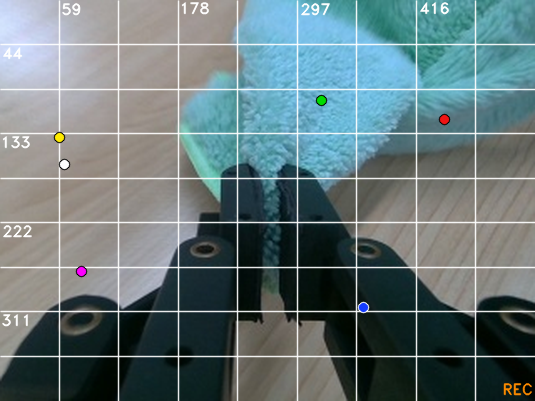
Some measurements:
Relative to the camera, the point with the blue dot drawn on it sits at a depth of 64 millimeters.
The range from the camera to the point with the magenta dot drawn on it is 141 millimeters.
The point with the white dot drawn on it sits 162 millimeters from the camera.
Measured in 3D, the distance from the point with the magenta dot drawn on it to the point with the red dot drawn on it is 162 millimeters.
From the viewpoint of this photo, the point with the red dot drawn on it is 156 millimeters away.
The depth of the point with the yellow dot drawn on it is 169 millimeters.
